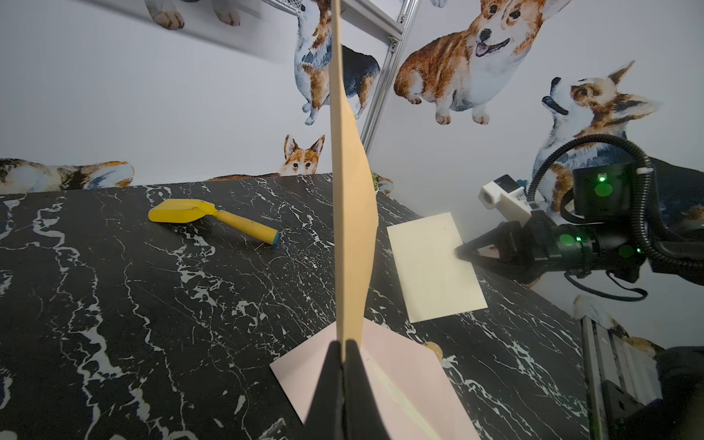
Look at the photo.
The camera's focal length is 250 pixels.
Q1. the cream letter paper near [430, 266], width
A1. About 9.3 cm across.

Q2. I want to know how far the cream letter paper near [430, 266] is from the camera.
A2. It's roughly 35.2 cm from the lens.

